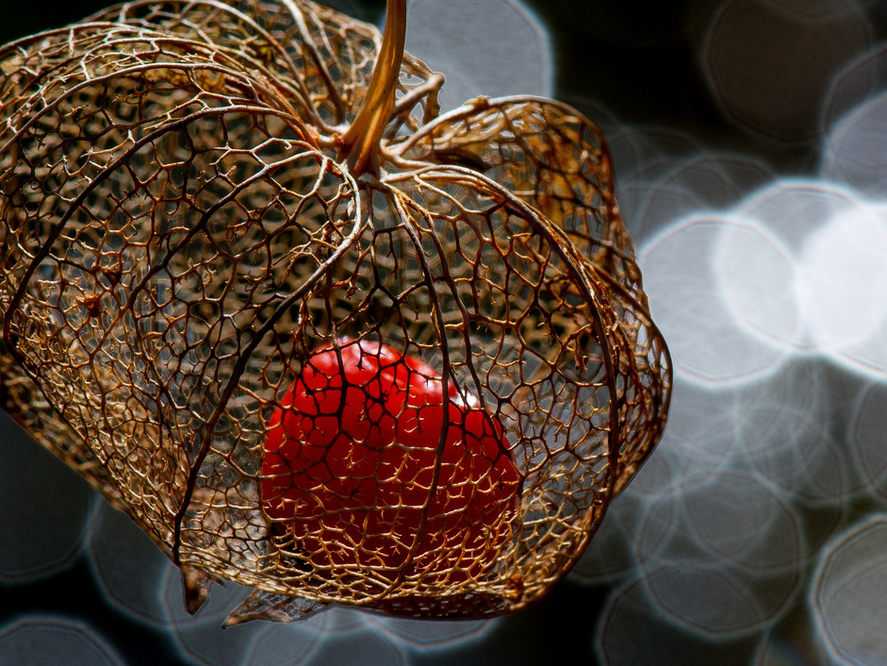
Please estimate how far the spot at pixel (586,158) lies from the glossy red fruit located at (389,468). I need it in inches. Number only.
1
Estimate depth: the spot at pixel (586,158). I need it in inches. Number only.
3
